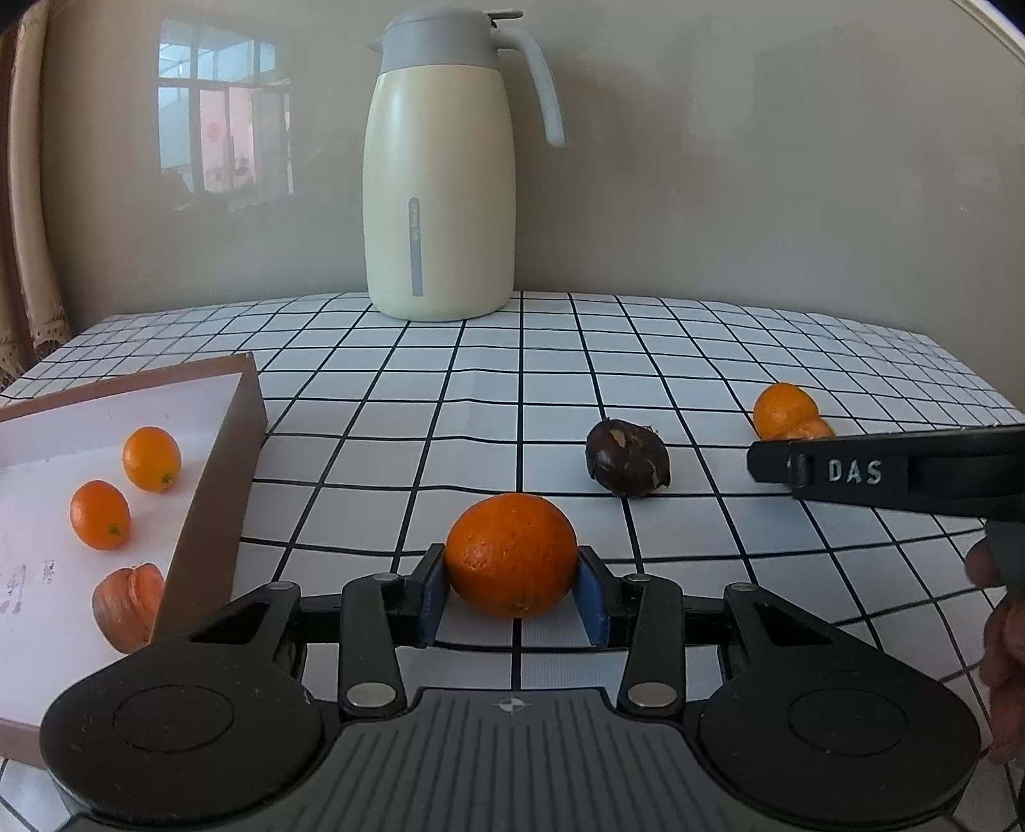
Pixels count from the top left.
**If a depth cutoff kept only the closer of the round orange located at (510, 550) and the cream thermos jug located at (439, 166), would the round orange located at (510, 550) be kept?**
Yes

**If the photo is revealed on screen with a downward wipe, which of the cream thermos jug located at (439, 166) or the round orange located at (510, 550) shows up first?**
The cream thermos jug

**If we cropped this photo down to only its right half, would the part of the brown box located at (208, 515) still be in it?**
No

